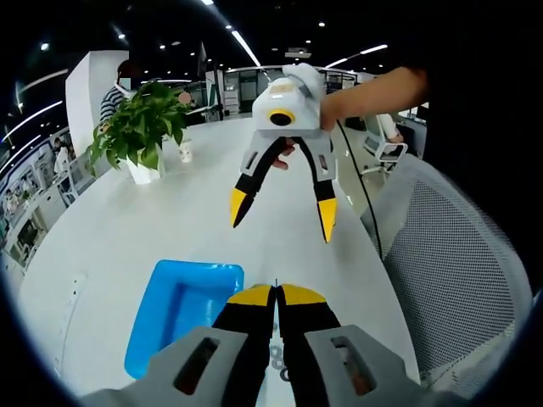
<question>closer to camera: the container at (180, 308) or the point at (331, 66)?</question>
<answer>container at (180, 308)</answer>
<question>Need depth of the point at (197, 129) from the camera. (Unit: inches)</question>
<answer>50.3</answer>
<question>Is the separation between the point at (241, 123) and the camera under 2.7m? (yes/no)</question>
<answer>yes</answer>
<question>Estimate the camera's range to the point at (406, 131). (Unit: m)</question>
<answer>2.599</answer>
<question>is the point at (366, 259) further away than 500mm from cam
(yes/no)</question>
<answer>no</answer>
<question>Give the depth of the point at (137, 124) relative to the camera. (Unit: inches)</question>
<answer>13.4</answer>
